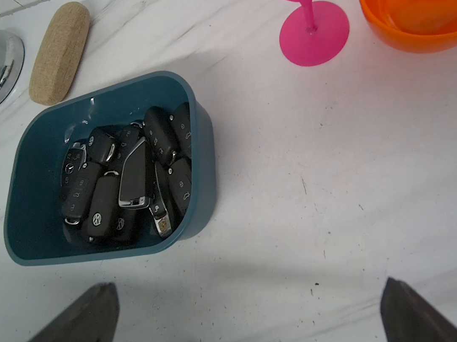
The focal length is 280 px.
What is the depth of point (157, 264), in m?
0.305
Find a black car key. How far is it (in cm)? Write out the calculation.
Pixel: (158, 130)
Endpoints: (150, 108), (170, 163)
Span in the image = √((170 − 150)² + (163 − 108)²) = 59 px
Actual span ≈ 6.6 cm
Depth = focal length × actual span ÷ span in the image = 280 × 6.6 ÷ 59 = 31.3 cm
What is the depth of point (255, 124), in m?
0.310
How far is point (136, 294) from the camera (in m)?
0.304
